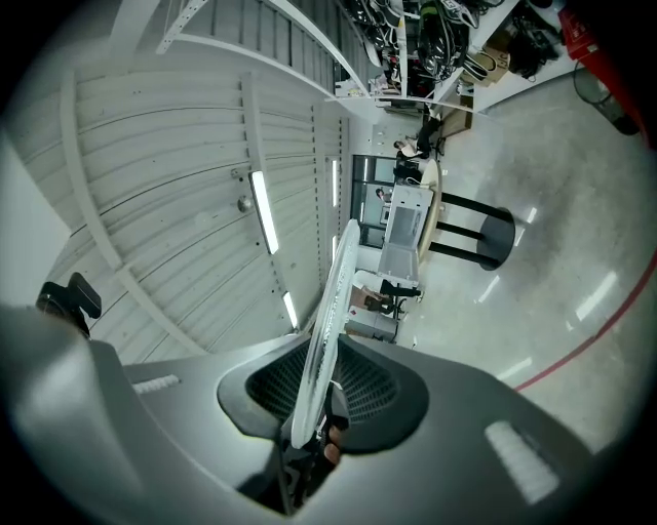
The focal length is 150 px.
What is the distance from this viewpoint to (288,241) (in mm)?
3399

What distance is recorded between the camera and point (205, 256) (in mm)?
1737

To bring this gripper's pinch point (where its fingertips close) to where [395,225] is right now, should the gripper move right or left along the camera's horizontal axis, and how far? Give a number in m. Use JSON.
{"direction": "right", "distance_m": 0.541}

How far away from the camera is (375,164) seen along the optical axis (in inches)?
176.69

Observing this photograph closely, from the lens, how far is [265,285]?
119.49 inches

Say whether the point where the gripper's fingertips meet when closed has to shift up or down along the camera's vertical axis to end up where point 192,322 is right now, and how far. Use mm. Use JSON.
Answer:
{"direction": "down", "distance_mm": 819}

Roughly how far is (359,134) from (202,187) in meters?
4.625

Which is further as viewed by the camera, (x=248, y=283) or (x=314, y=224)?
(x=314, y=224)

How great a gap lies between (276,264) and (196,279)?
1583 millimetres

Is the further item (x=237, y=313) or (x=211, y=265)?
(x=237, y=313)

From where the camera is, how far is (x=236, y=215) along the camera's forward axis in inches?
79.52

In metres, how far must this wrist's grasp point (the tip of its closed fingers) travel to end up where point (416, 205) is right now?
1.124

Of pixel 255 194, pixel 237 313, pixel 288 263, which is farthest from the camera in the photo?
pixel 288 263

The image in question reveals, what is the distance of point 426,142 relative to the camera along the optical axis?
2.654 metres

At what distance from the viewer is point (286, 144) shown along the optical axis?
2.433 m

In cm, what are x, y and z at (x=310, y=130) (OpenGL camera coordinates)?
(-33.4, 289.2, -287.6)

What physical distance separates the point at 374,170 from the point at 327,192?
189.6 cm

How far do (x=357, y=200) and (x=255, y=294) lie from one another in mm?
4723

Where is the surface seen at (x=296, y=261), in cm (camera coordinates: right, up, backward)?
(-75.3, -5.5, -393.5)

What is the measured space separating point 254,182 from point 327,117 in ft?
10.684

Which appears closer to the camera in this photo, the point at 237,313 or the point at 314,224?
the point at 237,313

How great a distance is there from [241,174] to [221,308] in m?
2.035

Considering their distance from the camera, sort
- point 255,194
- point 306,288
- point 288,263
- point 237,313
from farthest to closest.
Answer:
1. point 306,288
2. point 288,263
3. point 237,313
4. point 255,194

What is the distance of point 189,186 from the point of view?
1294 millimetres

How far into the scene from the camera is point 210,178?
1.500 meters

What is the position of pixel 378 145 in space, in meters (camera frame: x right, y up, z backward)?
(1.571, 3.424, -3.877)

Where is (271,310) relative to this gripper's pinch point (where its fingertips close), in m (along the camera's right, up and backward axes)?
(-1.254, -1.126, -3.324)
